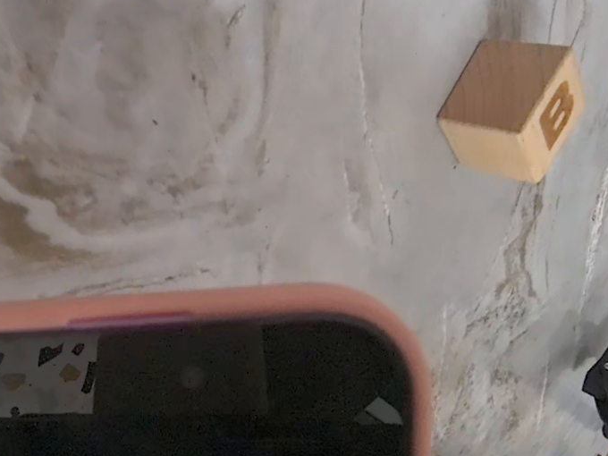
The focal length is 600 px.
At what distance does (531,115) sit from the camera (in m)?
0.216

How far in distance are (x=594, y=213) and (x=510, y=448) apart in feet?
0.489

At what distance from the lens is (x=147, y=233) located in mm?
150

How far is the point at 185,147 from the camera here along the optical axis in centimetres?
15.2

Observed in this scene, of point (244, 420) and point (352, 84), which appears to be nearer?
point (244, 420)

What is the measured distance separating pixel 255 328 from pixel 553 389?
0.409 m

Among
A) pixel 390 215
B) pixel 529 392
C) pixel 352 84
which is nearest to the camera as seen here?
pixel 352 84

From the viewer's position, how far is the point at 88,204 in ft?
0.441

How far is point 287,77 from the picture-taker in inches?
6.77

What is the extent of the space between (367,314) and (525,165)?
0.536 ft

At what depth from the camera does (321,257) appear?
0.681 feet

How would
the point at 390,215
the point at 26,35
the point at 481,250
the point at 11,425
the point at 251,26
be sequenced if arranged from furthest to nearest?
1. the point at 481,250
2. the point at 390,215
3. the point at 251,26
4. the point at 26,35
5. the point at 11,425

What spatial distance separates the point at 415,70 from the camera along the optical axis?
21.3 centimetres

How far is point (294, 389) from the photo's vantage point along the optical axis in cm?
7.7

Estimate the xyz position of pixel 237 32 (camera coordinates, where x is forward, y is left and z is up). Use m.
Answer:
(0.155, 0.018, 0.043)

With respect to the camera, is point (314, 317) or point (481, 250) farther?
point (481, 250)

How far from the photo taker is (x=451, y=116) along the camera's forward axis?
229 millimetres

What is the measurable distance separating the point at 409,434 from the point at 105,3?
3.90 inches

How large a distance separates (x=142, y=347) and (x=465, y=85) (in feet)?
0.597

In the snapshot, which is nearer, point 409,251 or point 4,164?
point 4,164

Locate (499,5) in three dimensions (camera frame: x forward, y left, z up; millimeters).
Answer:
(237, -61, 67)

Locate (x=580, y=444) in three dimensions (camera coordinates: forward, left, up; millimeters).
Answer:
(553, -225, -175)

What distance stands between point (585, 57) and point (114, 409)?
0.911ft
